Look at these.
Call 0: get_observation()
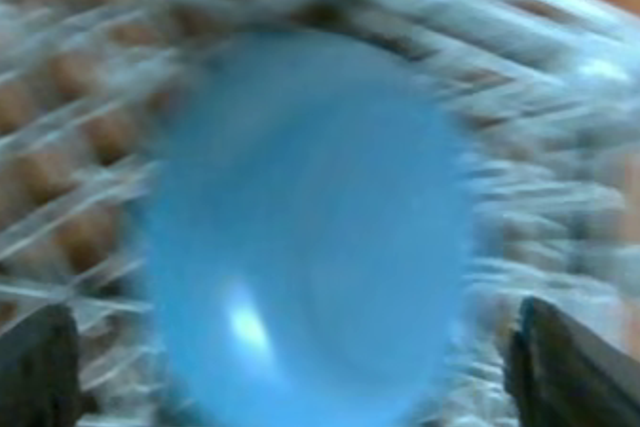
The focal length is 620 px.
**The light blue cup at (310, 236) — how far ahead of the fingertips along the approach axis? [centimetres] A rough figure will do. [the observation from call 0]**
14

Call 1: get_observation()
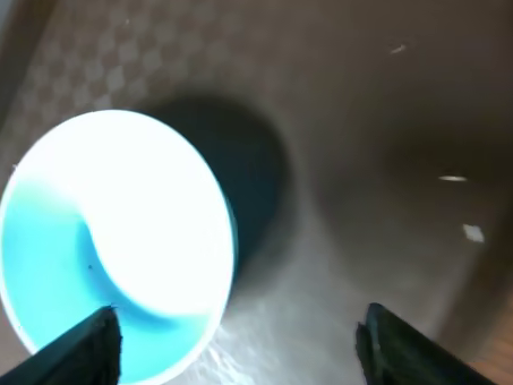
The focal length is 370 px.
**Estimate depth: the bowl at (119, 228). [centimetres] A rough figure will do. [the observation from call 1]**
21

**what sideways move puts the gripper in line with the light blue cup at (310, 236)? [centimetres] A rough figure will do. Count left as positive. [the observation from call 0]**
-1

